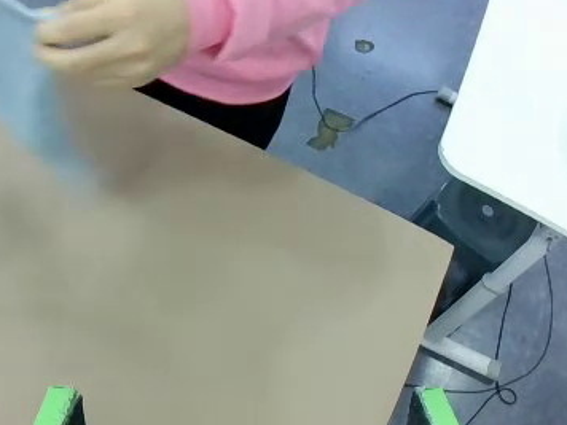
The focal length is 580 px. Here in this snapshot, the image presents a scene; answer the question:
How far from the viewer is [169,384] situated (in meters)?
0.68

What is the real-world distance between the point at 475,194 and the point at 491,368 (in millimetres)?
578

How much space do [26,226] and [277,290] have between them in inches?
14.14

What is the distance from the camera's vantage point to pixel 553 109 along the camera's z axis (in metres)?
1.03

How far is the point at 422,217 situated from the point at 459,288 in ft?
0.80

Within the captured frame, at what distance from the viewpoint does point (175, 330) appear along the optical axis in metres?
0.71

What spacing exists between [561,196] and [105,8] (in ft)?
2.67

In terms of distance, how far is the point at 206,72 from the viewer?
3.011ft

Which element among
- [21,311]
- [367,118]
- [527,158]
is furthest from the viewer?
[367,118]

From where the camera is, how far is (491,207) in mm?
1450

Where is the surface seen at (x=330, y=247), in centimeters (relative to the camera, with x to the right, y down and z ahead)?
(6.6, 4.9, 80.3)

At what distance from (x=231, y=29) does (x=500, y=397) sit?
5.060 ft

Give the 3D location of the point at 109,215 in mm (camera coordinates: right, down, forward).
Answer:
(-240, 3, 773)

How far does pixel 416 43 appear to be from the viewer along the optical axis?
234.2 centimetres

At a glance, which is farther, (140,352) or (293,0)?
(140,352)

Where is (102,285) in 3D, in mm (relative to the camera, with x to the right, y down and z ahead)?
(-235, 95, 723)

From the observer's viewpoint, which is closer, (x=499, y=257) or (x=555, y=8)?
(x=555, y=8)

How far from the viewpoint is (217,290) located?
74.6 cm

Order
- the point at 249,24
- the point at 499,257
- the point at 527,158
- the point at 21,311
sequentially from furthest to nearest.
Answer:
the point at 499,257
the point at 527,158
the point at 21,311
the point at 249,24

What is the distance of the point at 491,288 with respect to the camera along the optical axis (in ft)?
4.26

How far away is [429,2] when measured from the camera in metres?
2.50

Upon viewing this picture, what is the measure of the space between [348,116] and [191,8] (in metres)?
1.65
